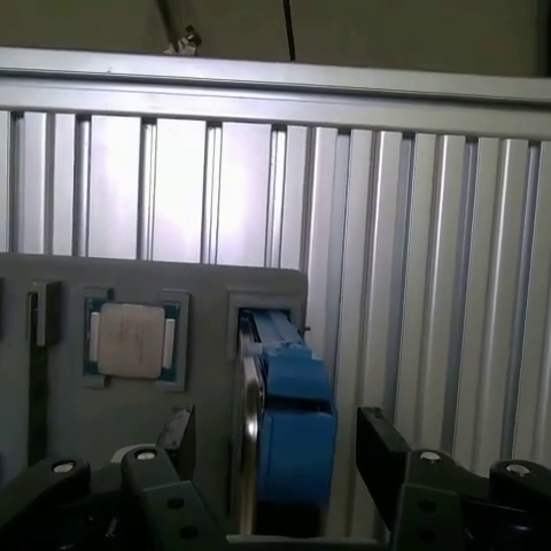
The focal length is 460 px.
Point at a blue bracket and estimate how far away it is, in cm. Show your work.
Position in the image: (299, 419)
Opposite edges: (264, 409), (333, 405)
Size in pixels = sqrt((333 - 264)^2 + (409 - 405)^2) = 69 px
Physical size ≈ 2.0 cm
Depth = focal length * physical size / size in pixels = 460 * 2.0 / 69 = 13.3 cm
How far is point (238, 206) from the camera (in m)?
0.275
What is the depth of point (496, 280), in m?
0.284
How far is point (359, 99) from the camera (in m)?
0.274
